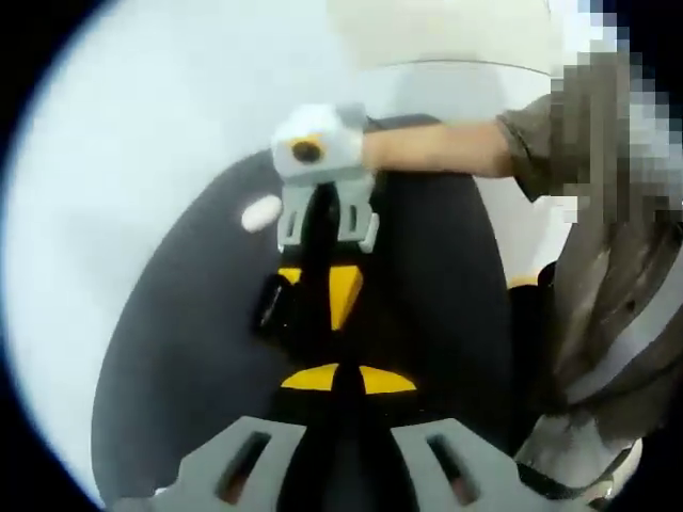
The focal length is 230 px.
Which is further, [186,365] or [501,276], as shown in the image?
[186,365]

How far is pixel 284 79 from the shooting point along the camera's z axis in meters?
0.44

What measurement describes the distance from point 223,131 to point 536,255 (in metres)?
1.35

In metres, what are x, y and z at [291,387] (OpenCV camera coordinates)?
(-0.023, 0.053, 0.082)

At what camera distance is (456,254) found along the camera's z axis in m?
0.18

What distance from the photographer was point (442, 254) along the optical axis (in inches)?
7.31

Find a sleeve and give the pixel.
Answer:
(555, 117)

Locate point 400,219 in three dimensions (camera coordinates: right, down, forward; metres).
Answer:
(0.055, -0.044, 0.229)

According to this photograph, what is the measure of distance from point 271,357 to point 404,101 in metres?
0.60

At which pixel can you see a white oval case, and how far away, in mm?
(260, 214), 284 mm

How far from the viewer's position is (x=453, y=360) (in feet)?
0.42

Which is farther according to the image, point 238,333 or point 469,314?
point 238,333

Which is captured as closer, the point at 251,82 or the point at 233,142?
the point at 251,82

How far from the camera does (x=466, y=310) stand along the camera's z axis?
0.482 feet

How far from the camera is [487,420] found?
94 mm

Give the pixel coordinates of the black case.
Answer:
[272,304]

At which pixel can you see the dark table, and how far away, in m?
(181, 352), 0.196 m

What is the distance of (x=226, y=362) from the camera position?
17.5cm

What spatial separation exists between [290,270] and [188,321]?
17.4cm

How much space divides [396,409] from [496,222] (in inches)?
33.54

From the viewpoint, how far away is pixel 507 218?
26.39 inches
